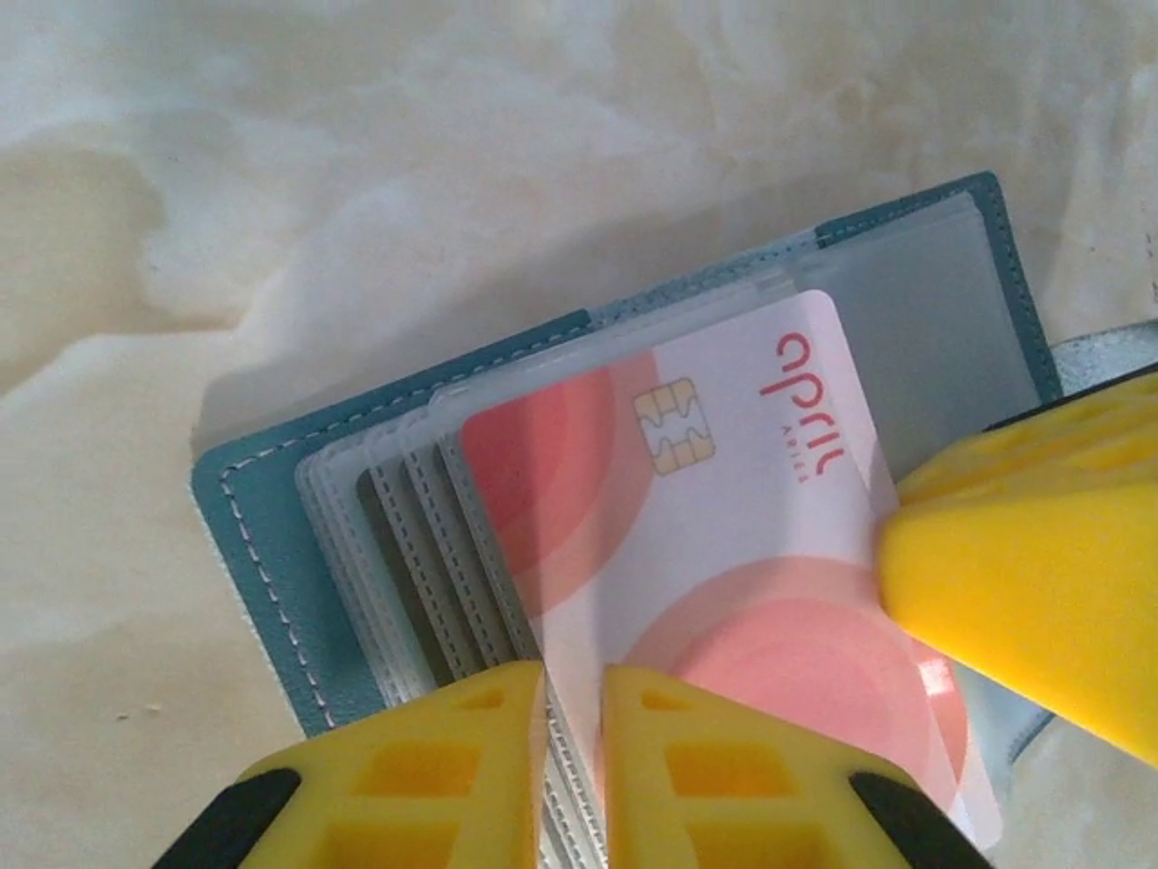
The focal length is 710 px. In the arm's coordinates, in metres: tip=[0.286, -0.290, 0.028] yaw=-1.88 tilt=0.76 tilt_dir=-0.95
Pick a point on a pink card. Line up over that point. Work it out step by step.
Pink card: at (684, 498)
Spot straight below the gripper: (573, 700)
Gap right in the picture ≈ 0.012 m
Gap up in the picture ≈ 0.026 m
Picture right, in the arm's axes = (cos(yaw), sin(yaw)) = (cos(-1.88), sin(-1.88)) = (-0.304, -0.953)
Picture up, in the arm's axes = (-sin(yaw), cos(yaw)) = (0.953, -0.304)
Move = gap right × picture right + gap up × picture up = 0.012 × (-0.304, -0.953) + 0.026 × (0.953, -0.304) = (0.021, -0.019) m
Target = tip + move = (0.286, -0.290) + (0.021, -0.019) = (0.307, -0.309) m
Length of the move = √(0.021² + (-0.019)²) = 0.028 m
Lined up to begin with (within 0.02 m)? 0.028 ≥ 0.02, so no
